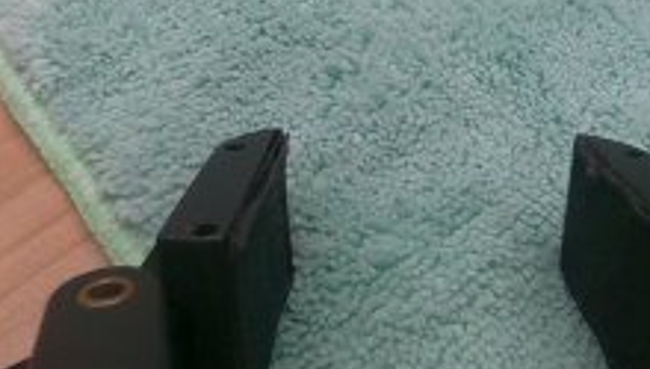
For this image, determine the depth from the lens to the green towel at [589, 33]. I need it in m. 0.125m
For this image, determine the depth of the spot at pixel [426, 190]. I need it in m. 0.102m
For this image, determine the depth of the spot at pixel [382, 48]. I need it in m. 0.120m
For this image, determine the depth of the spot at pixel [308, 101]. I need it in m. 0.112m
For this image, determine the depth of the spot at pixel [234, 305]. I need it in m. 0.071m
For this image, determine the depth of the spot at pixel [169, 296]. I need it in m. 0.072m
